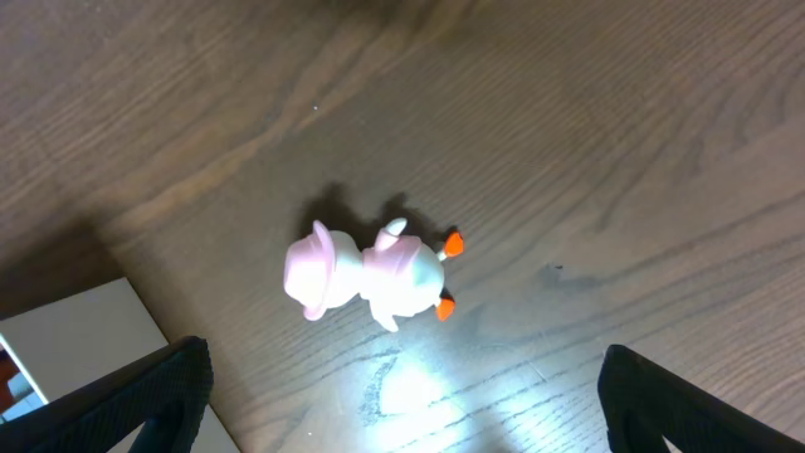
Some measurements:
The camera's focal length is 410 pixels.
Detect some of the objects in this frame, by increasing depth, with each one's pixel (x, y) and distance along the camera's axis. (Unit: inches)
white box: [63, 346], 9.5 in
pink and white figurine: [398, 276], 10.3 in

